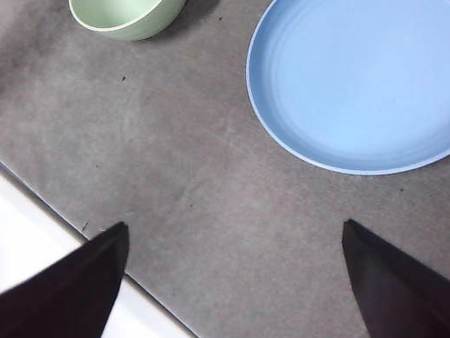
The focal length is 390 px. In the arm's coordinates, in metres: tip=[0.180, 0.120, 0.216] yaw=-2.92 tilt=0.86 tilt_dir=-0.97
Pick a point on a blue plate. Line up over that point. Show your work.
Blue plate: pixel (377, 66)
Spot straight below the gripper: (340, 279)
Gap right in the image ≈ 0.048 m
Gap up in the image ≈ 0.166 m
Image right, in the arm's axes = (cos(yaw), sin(yaw)) = (cos(-2.92), sin(-2.92)) = (-0.976, -0.220)
Image up, in the arm's axes = (-sin(yaw), cos(yaw)) = (0.220, -0.976)
Move = gap right × image right + gap up × image up = 0.048 × (-0.976, -0.220) + 0.166 × (0.220, -0.976) = (-0.010, -0.173) m
Goal = tip + move = (0.180, 0.120) + (-0.010, -0.173) = (0.170, -0.053) m
Distance to move = √((-0.010)² + (-0.173)²) = 0.173 m
Lined up to begin with (within 0.02 m)? 0.173 ≥ 0.02, so no
